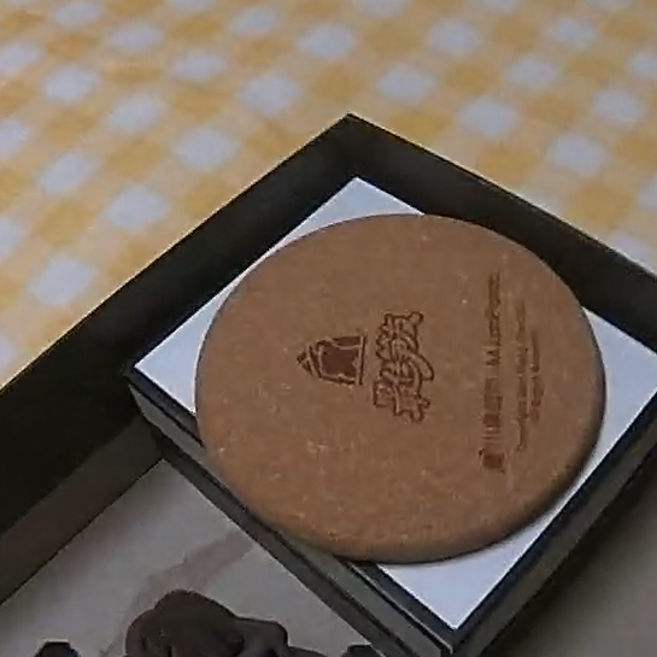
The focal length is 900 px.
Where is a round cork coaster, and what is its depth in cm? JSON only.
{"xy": [403, 385], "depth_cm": 19.9}
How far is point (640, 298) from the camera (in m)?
0.19
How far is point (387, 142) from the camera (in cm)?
23.0
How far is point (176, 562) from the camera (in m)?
0.25
